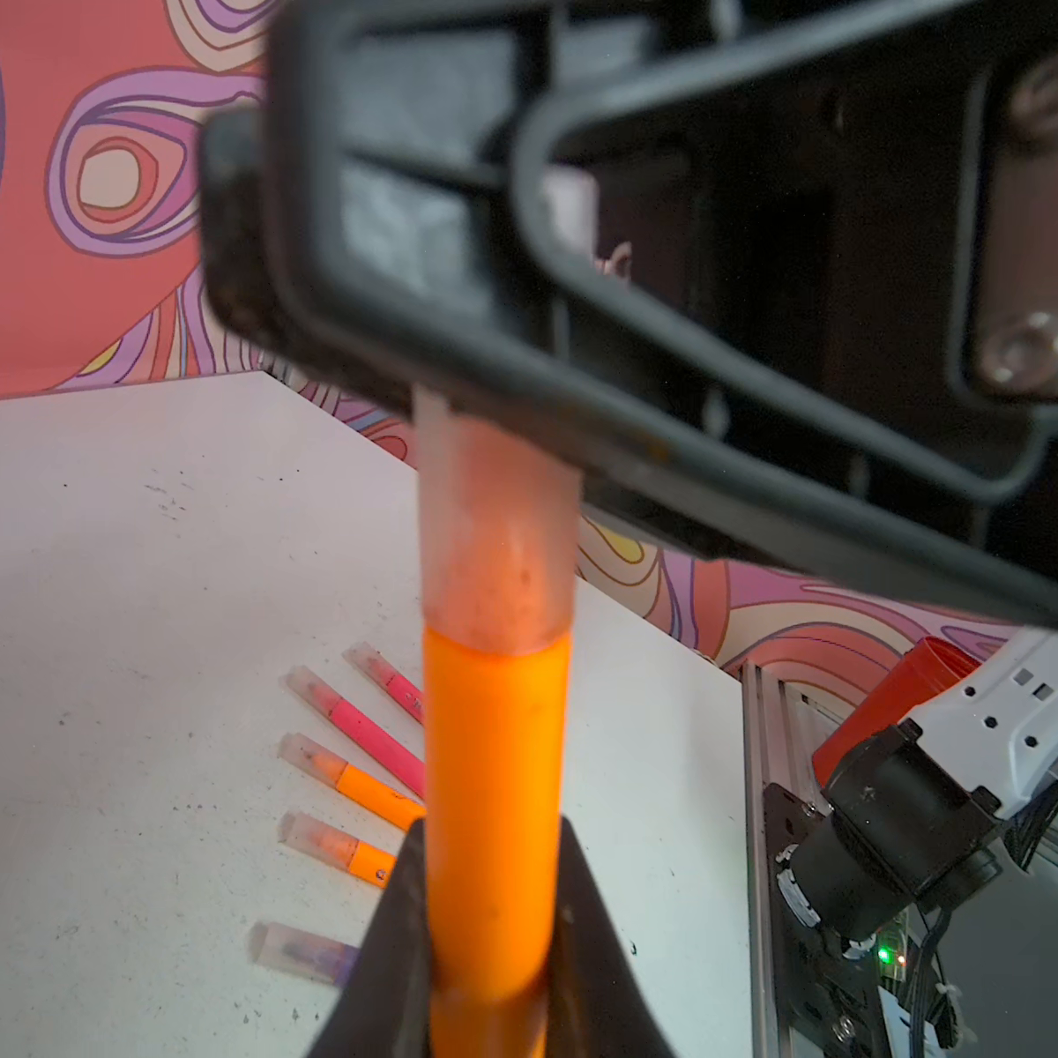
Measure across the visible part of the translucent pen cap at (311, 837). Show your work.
Actual size ≈ 4.2 cm
Edges: (280, 823), (353, 856)
Size in the image = √((353 - 280)² + (856 - 823)²) = 80 px
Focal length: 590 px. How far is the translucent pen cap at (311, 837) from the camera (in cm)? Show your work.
Depth = focal length · actual size / size in the image = 590 · 4.2 / 80 = 31.0 cm
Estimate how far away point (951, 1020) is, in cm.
40.4
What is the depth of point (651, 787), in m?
0.464
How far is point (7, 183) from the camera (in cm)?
47.9
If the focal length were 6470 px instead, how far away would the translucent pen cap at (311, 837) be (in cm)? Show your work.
Depth = focal length · actual size / size in the image = 6470 · 4.2 / 80 = 339.7 cm
